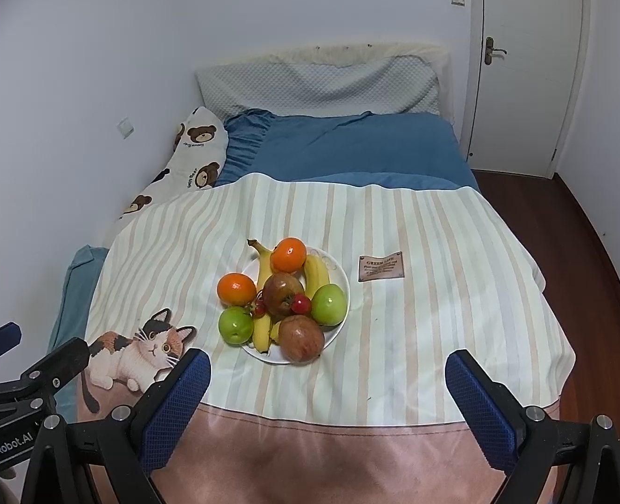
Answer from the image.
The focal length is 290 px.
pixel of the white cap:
White cap not visible.
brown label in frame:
Yes.
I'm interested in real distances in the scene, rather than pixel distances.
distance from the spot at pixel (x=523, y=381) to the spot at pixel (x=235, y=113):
81.6in.
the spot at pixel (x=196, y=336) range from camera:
18.0in.
